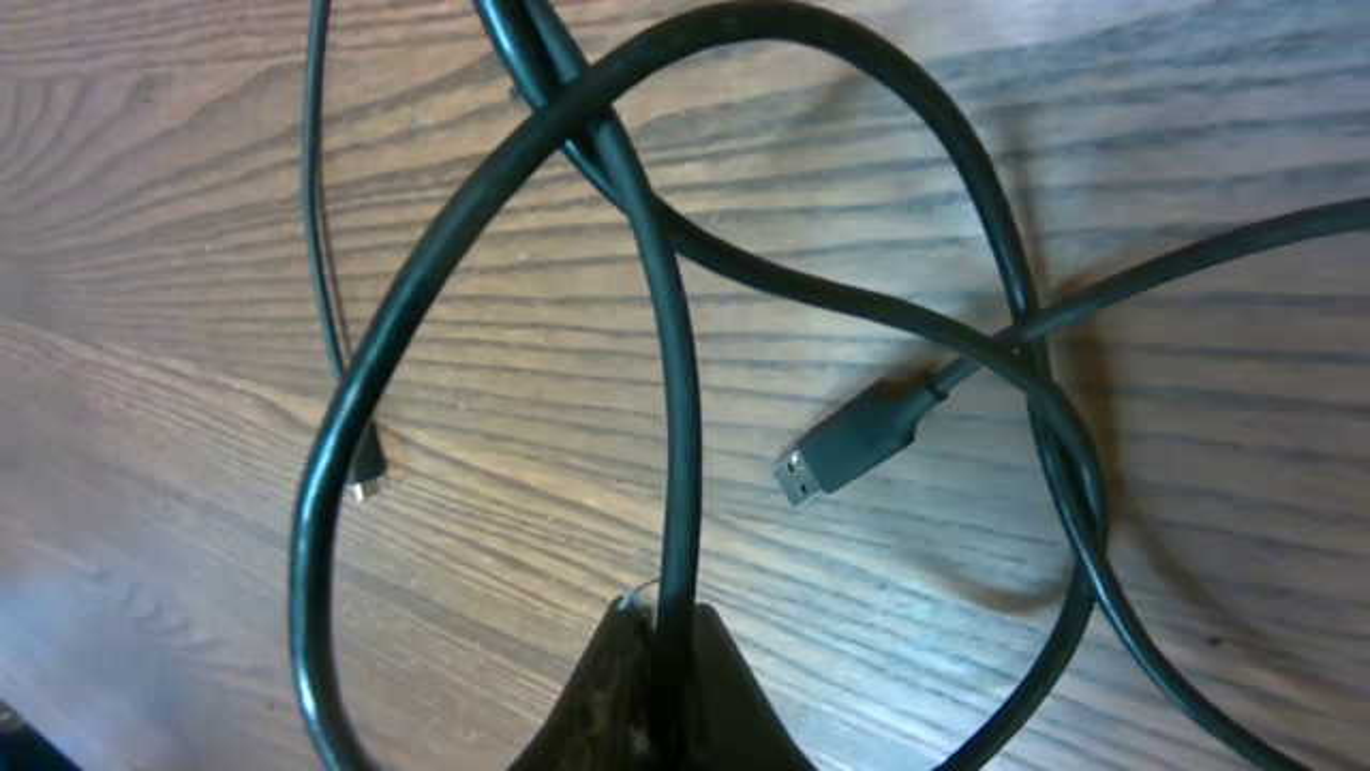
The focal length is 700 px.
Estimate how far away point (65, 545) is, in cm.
46.3
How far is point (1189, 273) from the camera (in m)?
0.12
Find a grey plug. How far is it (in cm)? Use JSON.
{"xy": [842, 455], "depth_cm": 15.9}
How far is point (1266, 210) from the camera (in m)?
0.12
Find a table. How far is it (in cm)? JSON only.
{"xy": [1199, 129], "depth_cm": 11.7}
